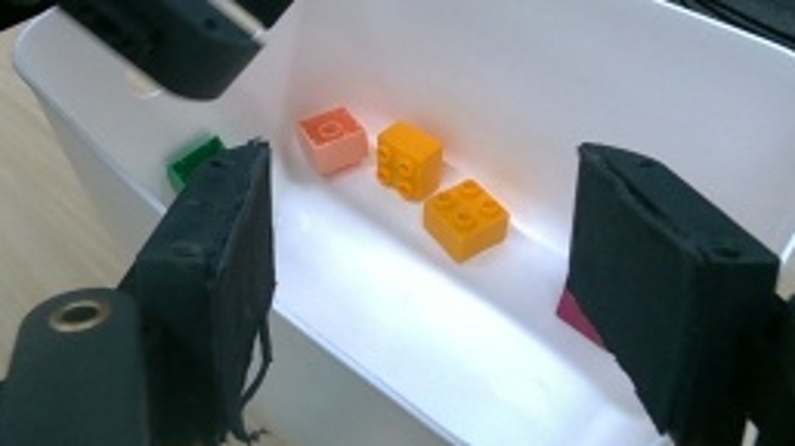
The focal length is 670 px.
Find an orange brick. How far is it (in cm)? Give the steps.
Location: (465, 218)
Opposite edges: (433, 236), (496, 202)
Apparent size = sqrt((496 - 433)^2 + (236 - 202)^2) = 72 px
Real size: about 3.6 cm
Distance = focal length * real size / apparent size = 670 * 3.6 / 72 = 33.5 cm
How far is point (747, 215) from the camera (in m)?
0.25
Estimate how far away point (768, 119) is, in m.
0.24
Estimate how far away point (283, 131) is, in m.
0.39
